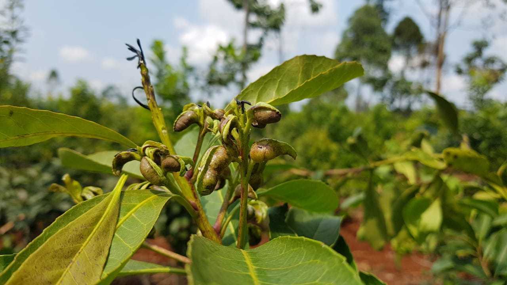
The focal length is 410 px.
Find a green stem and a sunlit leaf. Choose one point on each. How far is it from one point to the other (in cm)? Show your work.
Green stem: pixel (166, 141), depth ≈ 20.3 cm
Sunlit leaf: pixel (267, 263), depth ≈ 15.4 cm
Difference in the image plane ≈ 6.6 cm
Depth difference = 20.3 − 15.4 = 4.9 cm
Total distance = √(difference in the image plane² + depth difference²) = √(6.6² + 4.9²) = 8.2 cm
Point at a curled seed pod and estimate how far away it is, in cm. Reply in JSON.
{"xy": [212, 169], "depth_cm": 16.0}
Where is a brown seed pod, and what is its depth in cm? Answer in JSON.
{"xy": [270, 150], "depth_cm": 15.6}
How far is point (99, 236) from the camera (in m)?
0.158
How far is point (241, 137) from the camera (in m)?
0.162
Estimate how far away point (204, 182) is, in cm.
16.0
